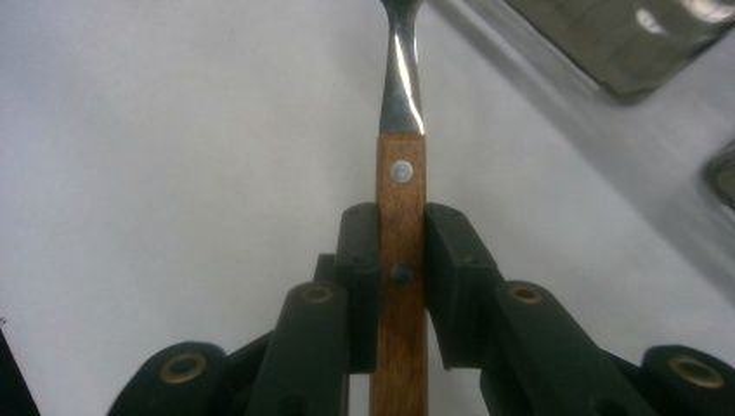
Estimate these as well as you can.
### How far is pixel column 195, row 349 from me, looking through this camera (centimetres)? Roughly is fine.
I'd say 6 cm.

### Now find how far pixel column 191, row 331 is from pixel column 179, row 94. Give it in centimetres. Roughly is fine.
Roughly 10 cm.

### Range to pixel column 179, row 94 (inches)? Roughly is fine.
6 in or so.

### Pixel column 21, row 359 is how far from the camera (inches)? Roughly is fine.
Roughly 6 in.

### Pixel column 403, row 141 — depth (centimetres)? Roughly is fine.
9 cm.

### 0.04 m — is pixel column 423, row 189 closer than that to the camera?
No

